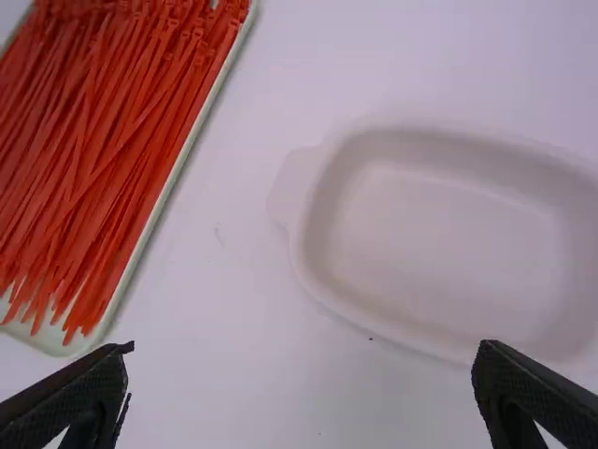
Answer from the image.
Q: Is it the case that point <236, 155> is closer to the camera than the white oblong dish at <438, 244>? Yes or no?
A: No
Q: If I'm looking through this camera, how far away is point <8, 317>? In centimetres, please.
A: 29.9
Q: Is point <371, 145> nearer the camera than point <136, 142>, or is it the reverse?
A: point <371, 145>
Q: How far is point <529, 55> from me, looking through this camera? In centimetres, please.
A: 29.2
Q: Looking at this photo, is point <300, 194> or point <21, 374> farther from where the picture was taken?
A: point <21, 374>
Q: Estimate how far the white oblong dish at <438, 244> lies from point <136, 142> in the physical scene. In centimetres, please.
A: 26.4
Q: Between point <529, 55> and point <8, 317>, how far is it? In centimetres, please.
A: 47.5
Q: How far apart, point to point, are point <300, 194> and point <236, 155>? In centimetres, please.
A: 9.4
